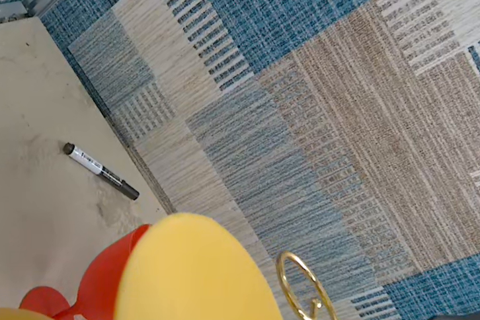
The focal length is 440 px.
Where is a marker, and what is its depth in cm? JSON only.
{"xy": [71, 150], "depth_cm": 63.1}
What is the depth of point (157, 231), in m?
0.119
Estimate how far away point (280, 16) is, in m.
0.655
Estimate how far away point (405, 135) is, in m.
0.654
